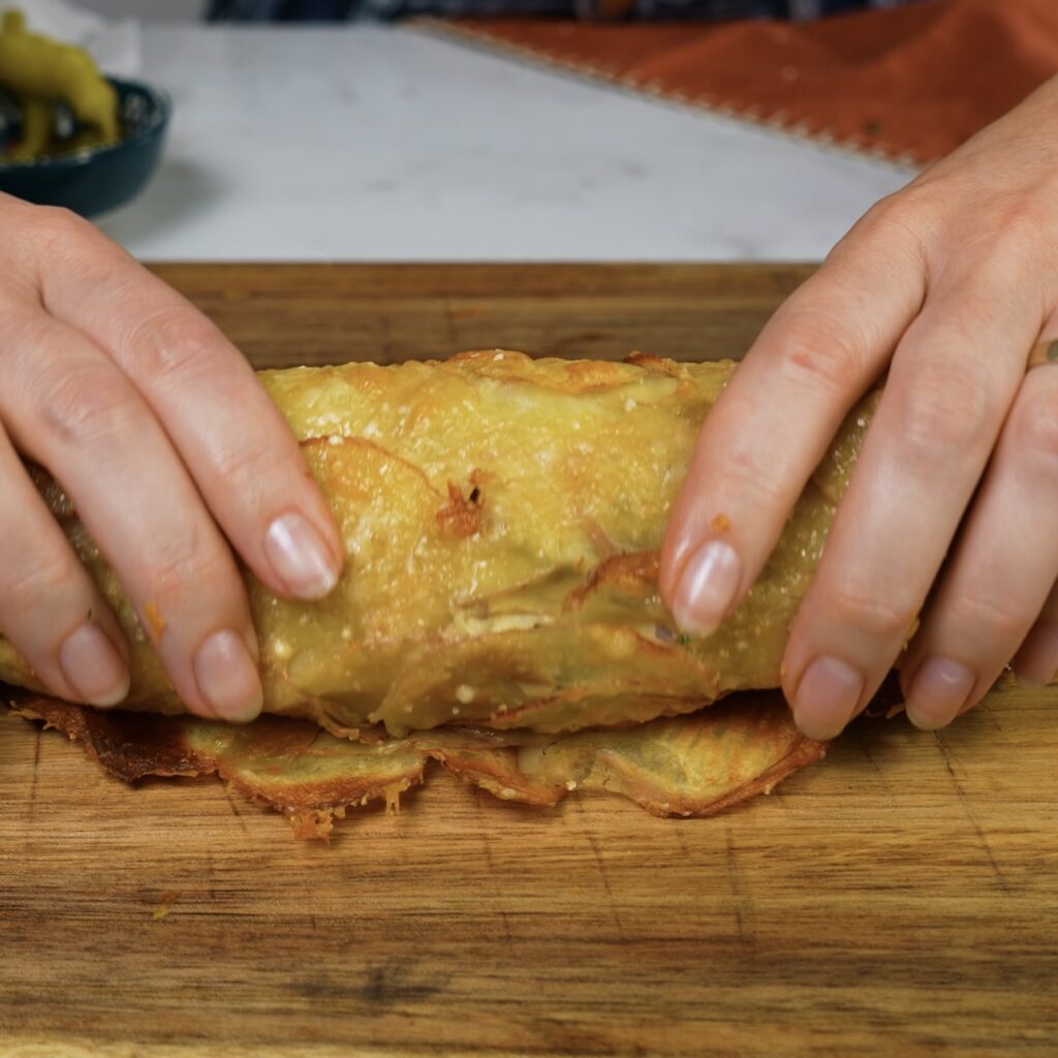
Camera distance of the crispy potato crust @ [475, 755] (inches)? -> About 14.2in.
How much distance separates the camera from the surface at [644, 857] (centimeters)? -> 34.5cm or so.
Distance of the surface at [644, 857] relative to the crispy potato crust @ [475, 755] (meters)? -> About 0.035m, straight-line.
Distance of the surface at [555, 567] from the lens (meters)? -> The surface at [555, 567] sits about 0.346m away.
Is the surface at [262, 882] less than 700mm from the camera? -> Yes.
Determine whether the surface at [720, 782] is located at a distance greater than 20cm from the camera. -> Yes.
